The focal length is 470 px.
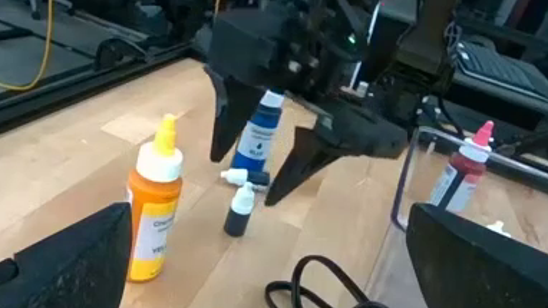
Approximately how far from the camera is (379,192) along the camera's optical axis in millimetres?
576

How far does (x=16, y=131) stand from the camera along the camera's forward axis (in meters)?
0.43

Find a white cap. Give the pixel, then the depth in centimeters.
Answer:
(241, 208), 39.8 centimeters

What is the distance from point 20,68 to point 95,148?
8.011ft

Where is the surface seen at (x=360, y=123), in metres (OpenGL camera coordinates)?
(0.055, 0.020, -0.310)

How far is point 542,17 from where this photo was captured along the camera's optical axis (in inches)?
134.09

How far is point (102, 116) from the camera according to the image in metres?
0.51

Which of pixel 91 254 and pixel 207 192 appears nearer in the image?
pixel 91 254

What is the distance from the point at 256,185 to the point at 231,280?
0.466 feet

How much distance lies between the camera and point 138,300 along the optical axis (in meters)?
0.30

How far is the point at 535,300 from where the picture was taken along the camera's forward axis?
0.07 meters

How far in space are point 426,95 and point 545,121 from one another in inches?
17.75

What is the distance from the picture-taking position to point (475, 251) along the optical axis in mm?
84

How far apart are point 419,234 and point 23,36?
133.20 inches

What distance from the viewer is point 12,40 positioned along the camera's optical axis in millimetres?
2777

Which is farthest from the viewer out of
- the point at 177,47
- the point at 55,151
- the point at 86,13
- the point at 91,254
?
the point at 86,13

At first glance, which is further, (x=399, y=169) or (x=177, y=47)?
(x=177, y=47)

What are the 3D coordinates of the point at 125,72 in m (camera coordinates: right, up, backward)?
(-0.205, 0.113, -0.622)

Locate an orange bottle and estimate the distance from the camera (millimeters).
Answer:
[155, 217], 294 millimeters
